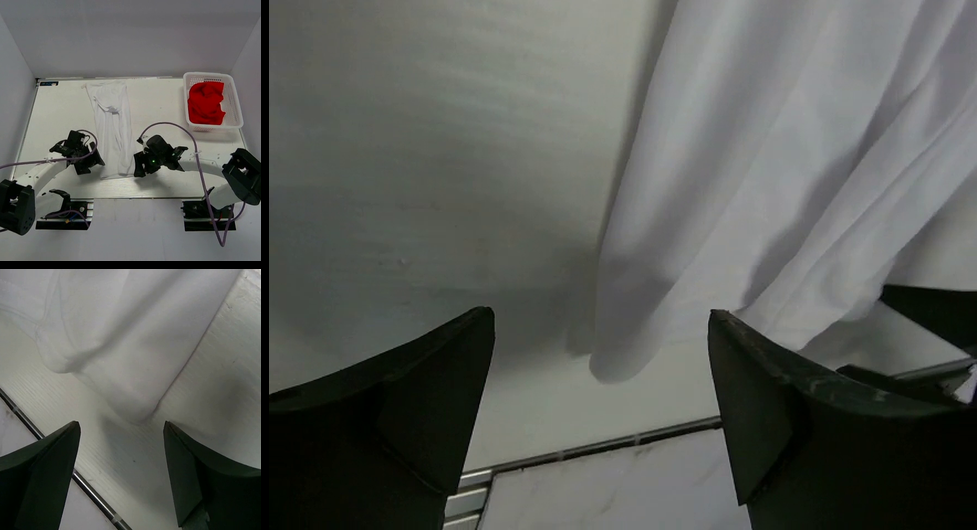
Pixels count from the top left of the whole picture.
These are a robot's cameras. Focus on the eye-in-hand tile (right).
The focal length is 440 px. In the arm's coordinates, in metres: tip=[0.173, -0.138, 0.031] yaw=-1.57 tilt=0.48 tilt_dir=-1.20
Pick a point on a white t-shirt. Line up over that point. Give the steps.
White t-shirt: pixel (800, 166)
Spot straight below the gripper: (573, 275)
Error right in the image ≈ 0.102 m
Error up in the image ≈ 0.024 m
Image right, in the arm's axes = (cos(yaw), sin(yaw)) = (cos(-1.57), sin(-1.57)) = (0.001, -1.000)
Image up, in the arm's axes = (-sin(yaw), cos(yaw)) = (1.000, 0.001)
Move = error right · image right + error up · image up = 0.102 · (0.001, -1.000) + 0.024 · (1.000, 0.001) = (0.024, -0.102) m
New position = tip + move = (0.173, -0.138) + (0.024, -0.102) = (0.197, -0.240) m
Length of the move = √(0.024² + (-0.102)²) = 0.105 m
Lined up to begin with (within 0.02 m)? 0.105 ≥ 0.02, so no
